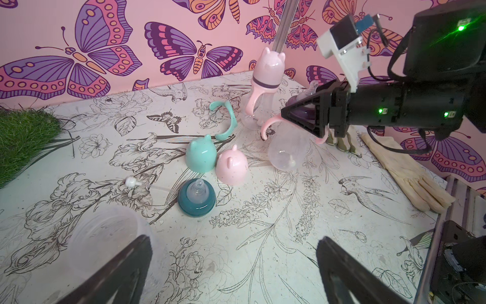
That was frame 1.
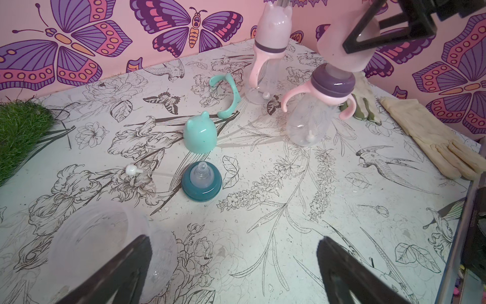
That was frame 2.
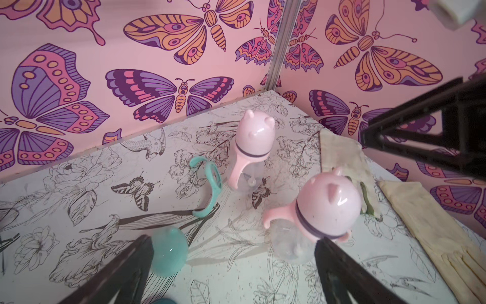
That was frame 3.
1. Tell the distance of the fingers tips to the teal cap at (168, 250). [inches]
8.5 in.
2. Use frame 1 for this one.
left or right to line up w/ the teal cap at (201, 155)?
Left.
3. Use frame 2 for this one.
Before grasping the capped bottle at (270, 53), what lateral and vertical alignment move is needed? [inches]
2.8 in right / 3.7 in up.
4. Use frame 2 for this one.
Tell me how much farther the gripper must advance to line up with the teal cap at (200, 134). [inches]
8.8 in.
